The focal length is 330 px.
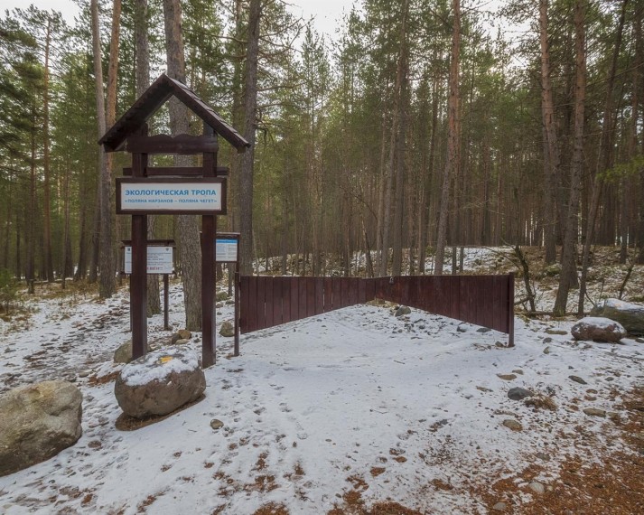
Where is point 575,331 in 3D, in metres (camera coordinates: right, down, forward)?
(4.65, 1.35, 6.04)

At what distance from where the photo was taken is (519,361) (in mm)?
5156

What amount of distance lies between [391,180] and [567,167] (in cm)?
891

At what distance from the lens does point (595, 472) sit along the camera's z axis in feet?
9.52

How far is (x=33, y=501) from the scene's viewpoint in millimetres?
2658

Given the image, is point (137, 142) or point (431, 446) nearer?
point (431, 446)

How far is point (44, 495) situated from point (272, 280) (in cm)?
368

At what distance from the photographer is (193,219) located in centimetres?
735

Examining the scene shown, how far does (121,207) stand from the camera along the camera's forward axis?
4863mm

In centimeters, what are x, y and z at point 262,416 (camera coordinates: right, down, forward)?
(-68, 181, 374)

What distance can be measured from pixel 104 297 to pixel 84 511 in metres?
12.6

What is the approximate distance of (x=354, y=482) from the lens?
2789mm

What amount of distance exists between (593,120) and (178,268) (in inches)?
1124

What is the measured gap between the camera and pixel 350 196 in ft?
61.1

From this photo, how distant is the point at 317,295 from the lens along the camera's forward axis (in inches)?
227

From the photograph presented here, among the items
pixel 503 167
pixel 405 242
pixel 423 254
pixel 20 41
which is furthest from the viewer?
pixel 405 242

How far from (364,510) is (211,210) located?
13.1 ft

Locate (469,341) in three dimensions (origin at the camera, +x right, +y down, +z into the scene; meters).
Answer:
(2.87, 1.65, 6.43)

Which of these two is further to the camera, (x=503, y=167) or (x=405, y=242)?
(x=405, y=242)

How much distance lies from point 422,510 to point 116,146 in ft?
19.9

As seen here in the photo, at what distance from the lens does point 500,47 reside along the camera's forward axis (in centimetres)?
1083

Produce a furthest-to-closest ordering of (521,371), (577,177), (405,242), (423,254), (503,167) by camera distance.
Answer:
1. (405,242)
2. (503,167)
3. (423,254)
4. (577,177)
5. (521,371)
